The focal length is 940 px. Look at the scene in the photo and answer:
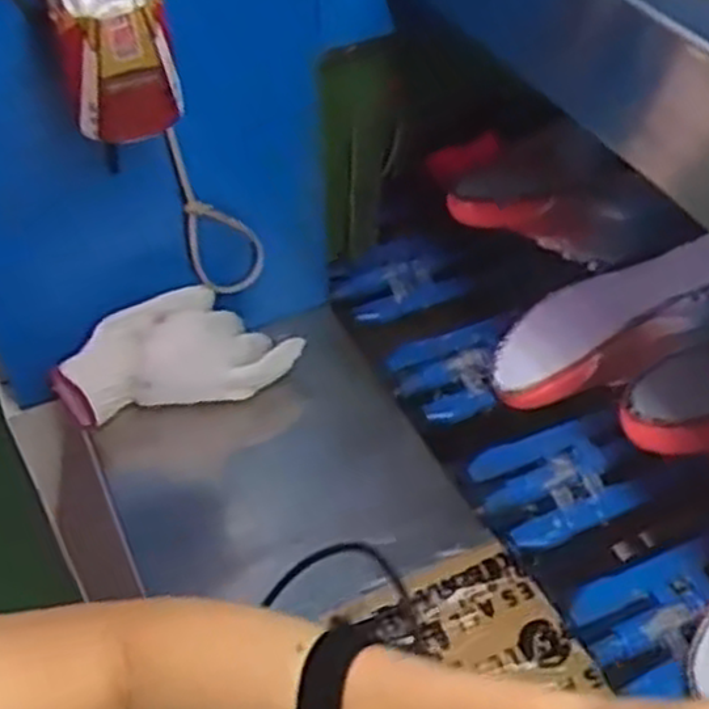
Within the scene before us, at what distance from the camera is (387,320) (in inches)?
35.46

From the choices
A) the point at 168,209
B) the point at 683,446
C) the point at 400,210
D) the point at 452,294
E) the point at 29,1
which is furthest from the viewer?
the point at 400,210

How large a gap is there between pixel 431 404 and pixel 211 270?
218mm

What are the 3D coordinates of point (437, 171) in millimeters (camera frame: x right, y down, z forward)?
(90, -201, 1023)

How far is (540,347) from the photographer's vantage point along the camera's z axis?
2.585ft

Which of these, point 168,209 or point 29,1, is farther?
point 168,209

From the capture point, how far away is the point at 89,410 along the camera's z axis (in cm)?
72.8

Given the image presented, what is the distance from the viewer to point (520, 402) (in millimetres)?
773

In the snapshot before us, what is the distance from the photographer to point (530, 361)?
78.4 centimetres

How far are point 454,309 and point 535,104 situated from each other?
0.838 ft

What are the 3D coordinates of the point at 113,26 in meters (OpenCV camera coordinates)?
(-0.134, -0.183, 0.525)

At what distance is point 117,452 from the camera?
31.07 inches

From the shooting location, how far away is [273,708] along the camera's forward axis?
40.8cm

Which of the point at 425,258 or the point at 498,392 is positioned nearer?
the point at 498,392

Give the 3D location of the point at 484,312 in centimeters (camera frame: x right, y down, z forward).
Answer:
(12.6, -4.1, 91.1)

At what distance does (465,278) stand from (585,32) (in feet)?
1.009

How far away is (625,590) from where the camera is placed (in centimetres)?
68.1

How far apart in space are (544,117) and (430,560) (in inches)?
22.04

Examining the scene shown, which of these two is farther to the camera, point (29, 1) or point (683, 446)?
point (683, 446)

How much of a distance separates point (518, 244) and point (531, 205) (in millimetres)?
103

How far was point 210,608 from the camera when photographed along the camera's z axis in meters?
0.441

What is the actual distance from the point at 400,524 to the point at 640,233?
401 mm

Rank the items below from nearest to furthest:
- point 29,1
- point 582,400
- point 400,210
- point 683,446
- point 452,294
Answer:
point 29,1 < point 683,446 < point 582,400 < point 452,294 < point 400,210
